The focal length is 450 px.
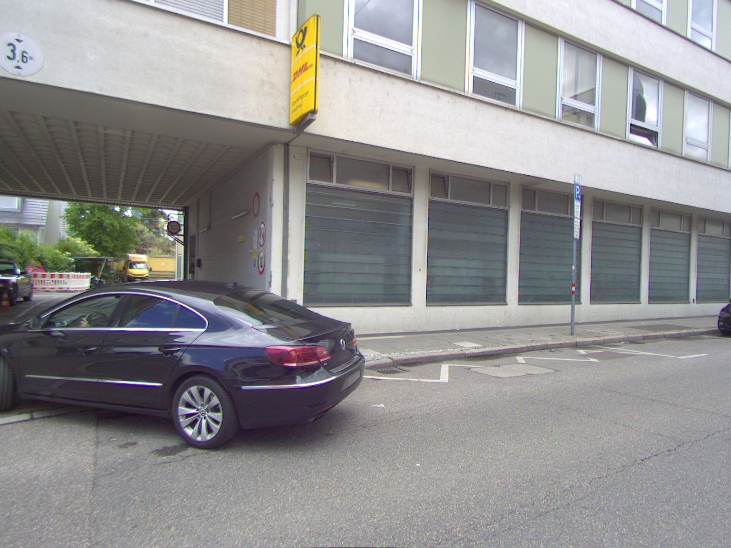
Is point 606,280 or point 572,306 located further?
point 606,280

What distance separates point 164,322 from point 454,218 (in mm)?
9045

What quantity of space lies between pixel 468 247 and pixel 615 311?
23.2 feet

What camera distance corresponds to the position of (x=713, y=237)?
1935 centimetres

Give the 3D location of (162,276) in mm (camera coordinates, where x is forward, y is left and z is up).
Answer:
(52569, 23909, -275)

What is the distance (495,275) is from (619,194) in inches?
226

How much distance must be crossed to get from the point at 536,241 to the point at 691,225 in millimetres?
9118

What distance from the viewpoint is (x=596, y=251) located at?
15330 mm

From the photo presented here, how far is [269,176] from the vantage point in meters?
9.52

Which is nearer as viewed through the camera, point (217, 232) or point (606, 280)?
point (217, 232)

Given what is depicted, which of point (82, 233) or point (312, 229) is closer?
point (312, 229)

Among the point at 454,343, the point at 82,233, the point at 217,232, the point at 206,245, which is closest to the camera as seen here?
the point at 454,343

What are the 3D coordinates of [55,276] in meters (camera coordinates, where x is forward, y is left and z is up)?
(25.41, 17.68, -0.13)

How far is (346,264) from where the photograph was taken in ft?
35.4

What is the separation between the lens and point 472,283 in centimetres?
1276

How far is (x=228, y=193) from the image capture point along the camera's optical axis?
12824 mm

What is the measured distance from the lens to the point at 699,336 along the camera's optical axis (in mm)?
12266

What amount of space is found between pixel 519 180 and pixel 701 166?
28.5 feet

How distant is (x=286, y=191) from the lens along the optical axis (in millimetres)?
9675

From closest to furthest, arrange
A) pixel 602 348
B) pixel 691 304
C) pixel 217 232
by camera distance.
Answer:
pixel 602 348
pixel 217 232
pixel 691 304

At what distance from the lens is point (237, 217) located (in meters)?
11.8

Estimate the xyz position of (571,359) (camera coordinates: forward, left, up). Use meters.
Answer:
(8.54, -3.88, -1.56)

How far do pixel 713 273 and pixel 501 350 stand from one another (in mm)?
15729
